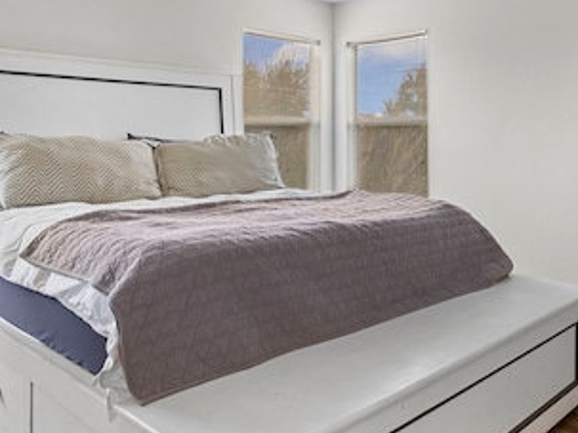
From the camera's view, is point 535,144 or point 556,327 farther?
point 535,144

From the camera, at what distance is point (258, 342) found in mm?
1840

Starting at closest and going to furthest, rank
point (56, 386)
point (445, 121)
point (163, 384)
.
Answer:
point (163, 384) → point (56, 386) → point (445, 121)

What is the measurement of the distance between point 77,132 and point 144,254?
2.12 meters

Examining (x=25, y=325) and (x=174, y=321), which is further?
(x=25, y=325)

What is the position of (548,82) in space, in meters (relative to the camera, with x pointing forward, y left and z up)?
(3.76, -1.70, 0.87)

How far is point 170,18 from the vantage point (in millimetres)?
4120

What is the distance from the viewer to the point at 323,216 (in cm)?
243

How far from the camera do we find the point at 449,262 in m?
2.48

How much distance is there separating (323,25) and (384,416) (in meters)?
4.04

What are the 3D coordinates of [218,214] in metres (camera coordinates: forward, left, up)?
(2.59, 0.29, 0.02)

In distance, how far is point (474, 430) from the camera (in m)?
1.99

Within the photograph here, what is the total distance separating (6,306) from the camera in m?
2.38

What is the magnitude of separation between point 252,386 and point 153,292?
37cm

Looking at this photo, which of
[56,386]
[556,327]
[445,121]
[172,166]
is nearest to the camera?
[56,386]

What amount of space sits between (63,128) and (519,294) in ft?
8.59

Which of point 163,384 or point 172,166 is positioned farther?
point 172,166

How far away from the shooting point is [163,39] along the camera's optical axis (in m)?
4.10

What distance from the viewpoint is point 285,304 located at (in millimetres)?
1924

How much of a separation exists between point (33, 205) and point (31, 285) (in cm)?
79

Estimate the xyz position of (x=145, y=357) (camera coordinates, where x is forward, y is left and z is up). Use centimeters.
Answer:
(166, 36, -36)

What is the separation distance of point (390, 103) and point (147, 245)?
3430mm

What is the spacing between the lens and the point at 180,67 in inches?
163
